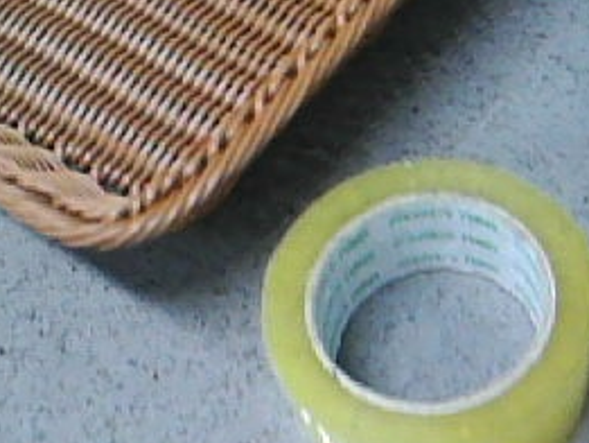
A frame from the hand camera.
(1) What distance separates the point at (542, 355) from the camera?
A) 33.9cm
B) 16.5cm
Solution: A) 33.9cm
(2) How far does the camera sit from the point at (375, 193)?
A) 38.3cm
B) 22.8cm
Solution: A) 38.3cm
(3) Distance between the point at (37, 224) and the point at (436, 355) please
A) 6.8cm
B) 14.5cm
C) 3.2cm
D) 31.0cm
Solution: B) 14.5cm
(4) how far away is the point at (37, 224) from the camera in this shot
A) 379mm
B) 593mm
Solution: A) 379mm
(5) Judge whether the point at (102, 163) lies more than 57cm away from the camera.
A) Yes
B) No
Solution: B) No
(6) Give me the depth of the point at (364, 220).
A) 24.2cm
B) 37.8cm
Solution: B) 37.8cm
